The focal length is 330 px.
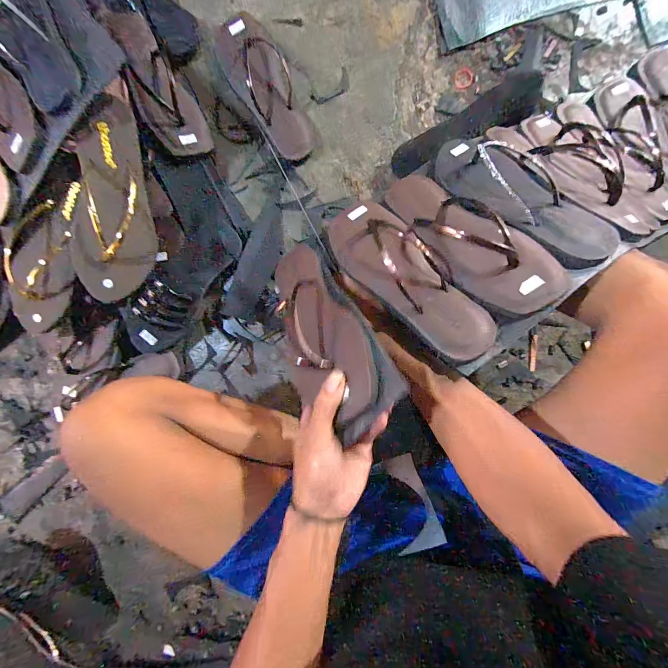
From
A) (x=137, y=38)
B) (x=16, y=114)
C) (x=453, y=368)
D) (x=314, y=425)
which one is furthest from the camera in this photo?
(x=137, y=38)

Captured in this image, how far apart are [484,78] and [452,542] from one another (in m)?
0.676

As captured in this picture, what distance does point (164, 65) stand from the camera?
1.658ft

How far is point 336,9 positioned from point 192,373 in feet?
2.097

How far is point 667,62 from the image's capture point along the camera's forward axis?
0.504m

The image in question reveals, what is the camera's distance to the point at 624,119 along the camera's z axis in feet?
1.612

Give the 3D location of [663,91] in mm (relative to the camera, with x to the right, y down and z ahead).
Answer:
(505, -372, 505)

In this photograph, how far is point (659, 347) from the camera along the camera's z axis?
12.72 inches

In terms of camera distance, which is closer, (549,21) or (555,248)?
(555,248)

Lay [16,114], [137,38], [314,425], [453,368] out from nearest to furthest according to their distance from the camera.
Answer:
[314,425] < [453,368] < [16,114] < [137,38]

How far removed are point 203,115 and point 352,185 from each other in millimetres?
265

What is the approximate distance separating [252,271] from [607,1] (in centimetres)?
70.0

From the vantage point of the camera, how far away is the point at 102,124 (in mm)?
429

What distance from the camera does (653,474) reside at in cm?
32.8

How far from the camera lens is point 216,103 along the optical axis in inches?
21.01

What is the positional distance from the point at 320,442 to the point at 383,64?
1.948ft

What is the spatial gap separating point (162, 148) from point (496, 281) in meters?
0.509

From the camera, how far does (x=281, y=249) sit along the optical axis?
1.813ft

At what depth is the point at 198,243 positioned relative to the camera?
517 millimetres

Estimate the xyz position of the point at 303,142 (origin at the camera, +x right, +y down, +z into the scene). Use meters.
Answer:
(-0.051, -0.313, 0.540)

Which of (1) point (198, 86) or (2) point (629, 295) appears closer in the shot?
(2) point (629, 295)

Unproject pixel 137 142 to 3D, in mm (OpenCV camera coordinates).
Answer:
(-283, -276, 475)

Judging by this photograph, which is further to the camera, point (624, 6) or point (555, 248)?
point (624, 6)
